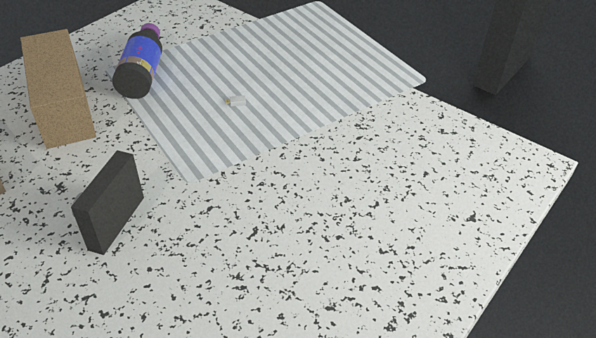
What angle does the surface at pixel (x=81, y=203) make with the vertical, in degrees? 90 degrees
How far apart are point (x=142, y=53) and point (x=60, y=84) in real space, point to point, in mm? 131 mm
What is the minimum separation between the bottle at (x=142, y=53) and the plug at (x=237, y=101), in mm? 106 mm
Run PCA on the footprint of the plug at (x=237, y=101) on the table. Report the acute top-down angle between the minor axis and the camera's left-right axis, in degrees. 80 degrees
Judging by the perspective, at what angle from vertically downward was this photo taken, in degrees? 45 degrees
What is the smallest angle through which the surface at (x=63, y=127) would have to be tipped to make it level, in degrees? 90 degrees
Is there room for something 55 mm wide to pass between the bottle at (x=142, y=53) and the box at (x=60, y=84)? no
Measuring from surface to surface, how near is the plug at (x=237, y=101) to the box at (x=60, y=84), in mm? 179 mm
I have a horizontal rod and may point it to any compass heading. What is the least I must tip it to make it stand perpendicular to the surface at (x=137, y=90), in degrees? 0 degrees
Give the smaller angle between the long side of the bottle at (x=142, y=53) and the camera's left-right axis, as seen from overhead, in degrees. 89 degrees
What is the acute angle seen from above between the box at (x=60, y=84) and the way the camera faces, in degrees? 24 degrees
